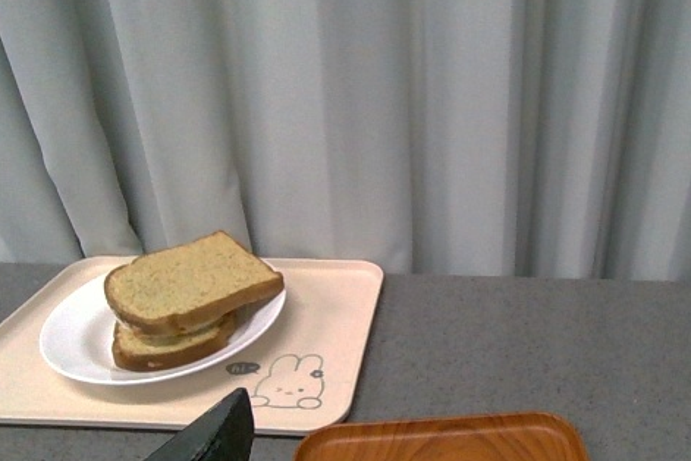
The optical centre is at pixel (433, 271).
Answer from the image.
(1) Determine the 3D coordinates of the top slice in the camera frame, defined as x right, y down, z forward, and express them in mm.
Solution: (-232, 16, 527)
